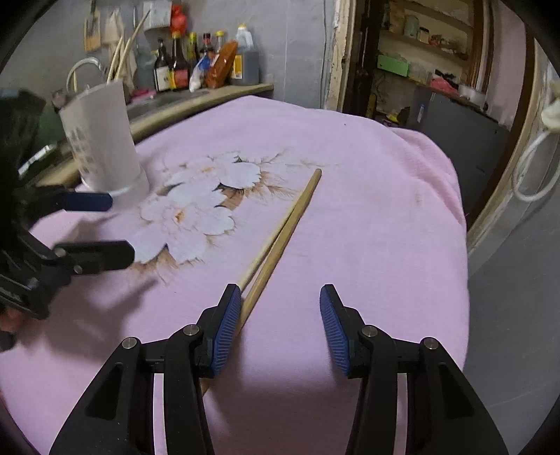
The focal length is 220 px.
How far is the spot at pixel <234, 356> from where the picture was taken in millimeters? Reply in plain English.
I'd say 102 millimetres.

The spot at pixel <195, 314> — depth in millimeters? Reply in plain English.
118 millimetres.

How far is the spot at pixel <373, 162> from me, looking through this camera in millimeters? Reply in plain English.
244 millimetres or so.

